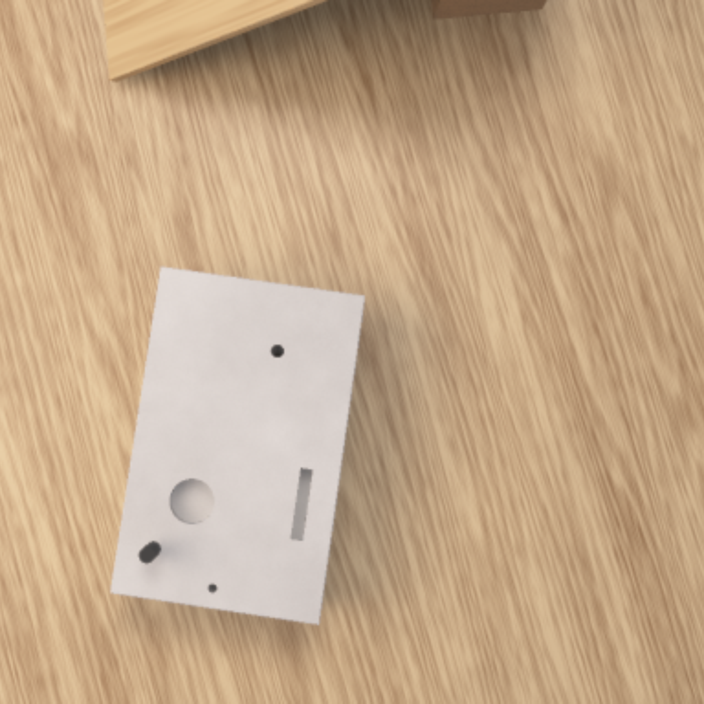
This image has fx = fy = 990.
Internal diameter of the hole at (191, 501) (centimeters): 2.1
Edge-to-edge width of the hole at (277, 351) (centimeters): 0.6
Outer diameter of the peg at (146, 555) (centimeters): 0.7
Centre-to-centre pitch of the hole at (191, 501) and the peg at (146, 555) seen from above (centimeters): 2.8
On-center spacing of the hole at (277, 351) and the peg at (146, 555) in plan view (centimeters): 10.7
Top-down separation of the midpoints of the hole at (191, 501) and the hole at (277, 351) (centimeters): 7.9
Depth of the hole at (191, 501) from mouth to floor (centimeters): 0.8
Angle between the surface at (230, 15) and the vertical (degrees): 55
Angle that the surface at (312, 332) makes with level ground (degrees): 0
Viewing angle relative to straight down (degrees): 6
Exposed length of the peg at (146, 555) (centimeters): 2.3
